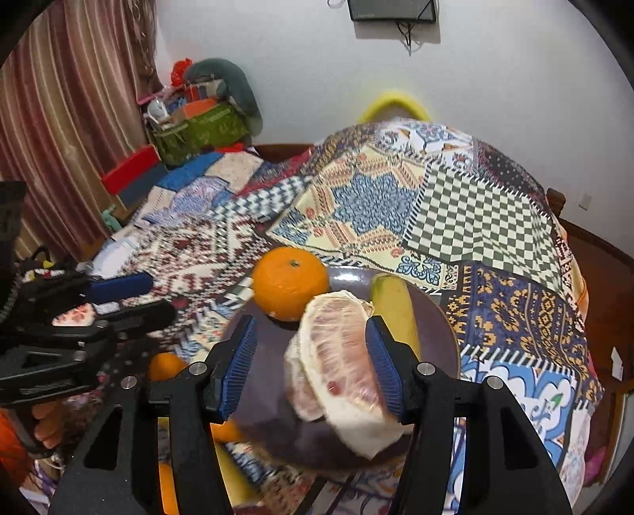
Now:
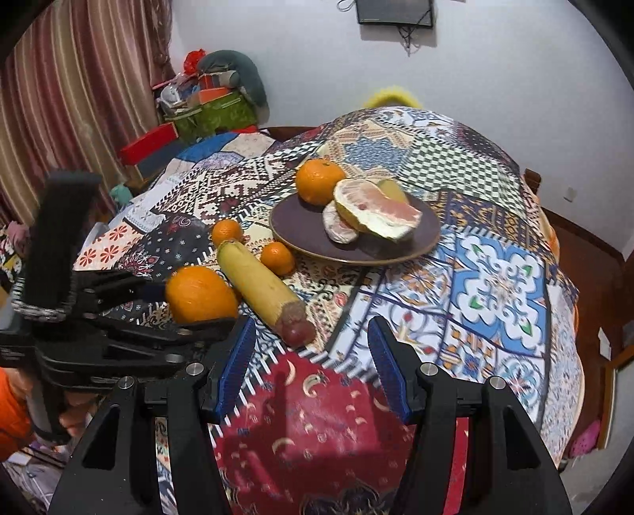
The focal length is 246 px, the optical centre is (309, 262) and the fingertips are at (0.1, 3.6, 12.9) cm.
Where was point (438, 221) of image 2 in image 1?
[456, 344]
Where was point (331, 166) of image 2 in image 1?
[302, 267]
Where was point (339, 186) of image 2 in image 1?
[309, 314]
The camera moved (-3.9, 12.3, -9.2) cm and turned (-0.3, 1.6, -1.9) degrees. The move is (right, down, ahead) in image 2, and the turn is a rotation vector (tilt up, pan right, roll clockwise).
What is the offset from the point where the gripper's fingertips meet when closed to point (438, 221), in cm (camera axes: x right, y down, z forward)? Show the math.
Same point in image 1: (456, 344)
Lens distortion: too large to triangulate
Depth by eye ~ 24.5 cm
Right of the camera ~ 14.3 cm
Down from the camera ~ -4.6 cm
From the fingertips = (right, down, depth) - fingertips = (14.3, -4.6, 24.5) - (0.1, 3.6, 12.9) = (14.2, -8.2, 11.6) cm
Between the fingers? no
